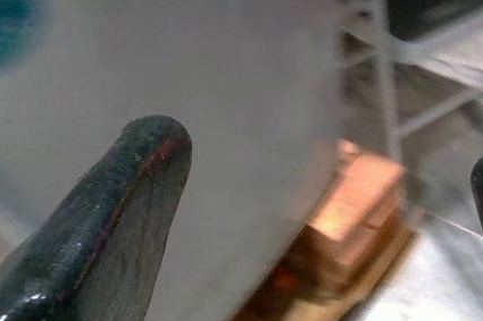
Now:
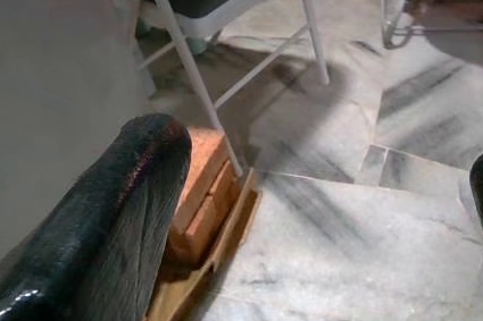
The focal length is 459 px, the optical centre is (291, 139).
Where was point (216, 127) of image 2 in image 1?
[391, 155]
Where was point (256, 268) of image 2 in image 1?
[398, 318]
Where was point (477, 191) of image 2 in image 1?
on the gripper
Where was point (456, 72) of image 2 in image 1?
out of view
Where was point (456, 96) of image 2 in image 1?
out of view
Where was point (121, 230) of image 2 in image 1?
on the gripper
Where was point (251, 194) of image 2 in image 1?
[408, 234]
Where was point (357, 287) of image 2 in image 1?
out of view
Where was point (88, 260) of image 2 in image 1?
on the gripper
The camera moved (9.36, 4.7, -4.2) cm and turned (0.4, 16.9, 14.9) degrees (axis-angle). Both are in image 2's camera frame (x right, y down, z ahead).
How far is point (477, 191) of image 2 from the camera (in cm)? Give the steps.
Match in image 1: it moves with the camera, so can't triangulate
Depth ≈ 9.9 cm
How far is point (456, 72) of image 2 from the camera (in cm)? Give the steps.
Match in image 1: out of view, so can't triangulate
Depth ≈ 129.6 cm
